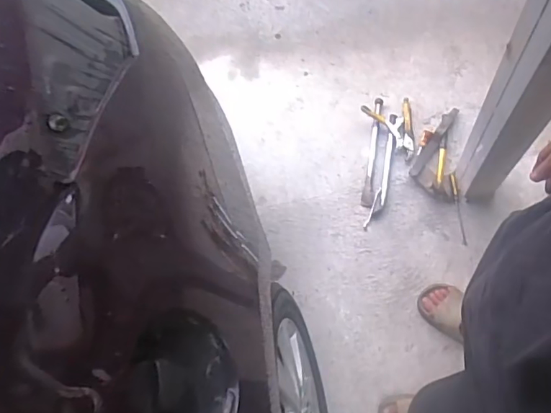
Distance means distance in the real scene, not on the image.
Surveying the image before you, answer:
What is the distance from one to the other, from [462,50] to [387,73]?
292 millimetres

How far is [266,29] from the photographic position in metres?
1.819

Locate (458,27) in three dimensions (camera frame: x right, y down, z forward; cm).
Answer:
(68.0, -66.6, 163.8)

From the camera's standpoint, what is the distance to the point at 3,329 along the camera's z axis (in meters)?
0.463

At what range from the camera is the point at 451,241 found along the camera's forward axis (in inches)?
54.96

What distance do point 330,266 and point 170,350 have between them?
87.3 centimetres

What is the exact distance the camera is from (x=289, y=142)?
159.6 centimetres

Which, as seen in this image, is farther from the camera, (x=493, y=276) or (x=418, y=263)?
(x=418, y=263)

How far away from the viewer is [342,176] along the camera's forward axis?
152.3 cm

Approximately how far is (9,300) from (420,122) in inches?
51.39

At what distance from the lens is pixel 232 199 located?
0.901 meters

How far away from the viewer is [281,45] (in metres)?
1.780

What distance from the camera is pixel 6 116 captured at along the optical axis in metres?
0.536

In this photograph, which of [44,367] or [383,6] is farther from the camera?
[383,6]

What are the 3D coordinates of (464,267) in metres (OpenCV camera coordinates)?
(0.567, 0.185, 1.365)

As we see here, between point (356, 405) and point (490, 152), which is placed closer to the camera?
point (490, 152)

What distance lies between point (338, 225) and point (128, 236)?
95.6cm

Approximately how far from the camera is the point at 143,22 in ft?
2.795

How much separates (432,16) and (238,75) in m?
0.766

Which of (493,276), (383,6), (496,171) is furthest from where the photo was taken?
(383,6)

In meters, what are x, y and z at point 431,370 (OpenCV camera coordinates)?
(0.447, 0.464, 1.343)

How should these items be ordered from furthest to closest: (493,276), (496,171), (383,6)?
(383,6)
(496,171)
(493,276)

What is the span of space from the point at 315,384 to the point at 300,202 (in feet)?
1.754
